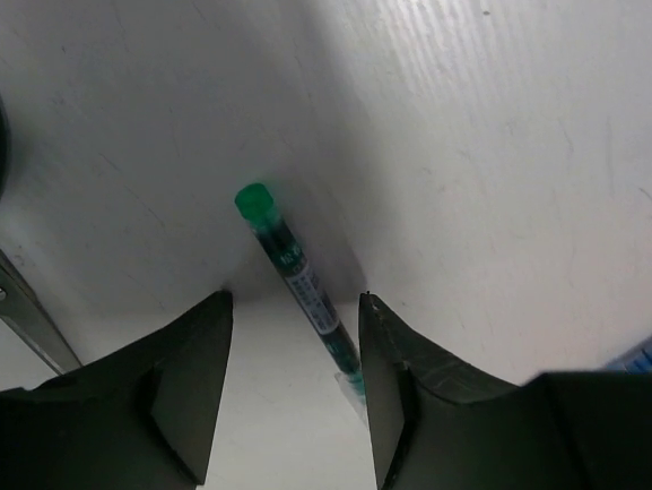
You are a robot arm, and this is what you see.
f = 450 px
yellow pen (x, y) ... not in frame
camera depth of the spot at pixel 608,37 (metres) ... 0.107
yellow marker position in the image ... no yellow marker in this image
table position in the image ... 498,146
